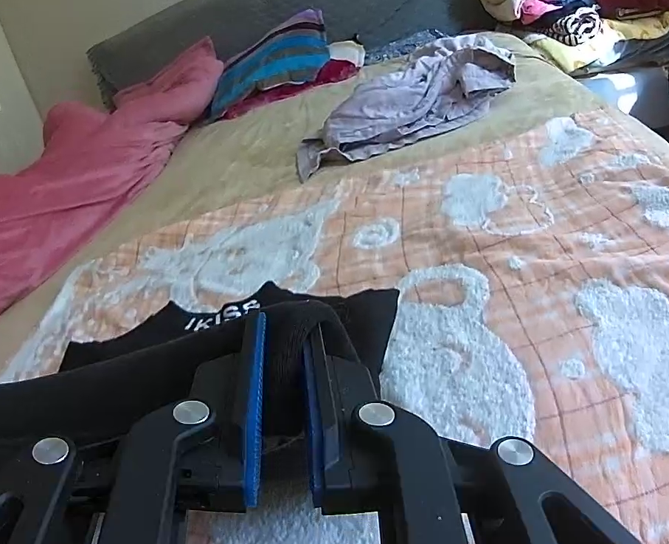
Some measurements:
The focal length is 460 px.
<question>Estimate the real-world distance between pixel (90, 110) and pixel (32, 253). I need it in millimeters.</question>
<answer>981</answer>
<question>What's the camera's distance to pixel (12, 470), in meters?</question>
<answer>0.057</answer>
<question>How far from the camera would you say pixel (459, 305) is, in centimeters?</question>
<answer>40.9</answer>
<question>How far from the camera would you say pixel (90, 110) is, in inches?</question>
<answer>61.5</answer>
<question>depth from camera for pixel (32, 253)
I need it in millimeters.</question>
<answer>864</answer>
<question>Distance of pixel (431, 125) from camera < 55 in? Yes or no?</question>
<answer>yes</answer>
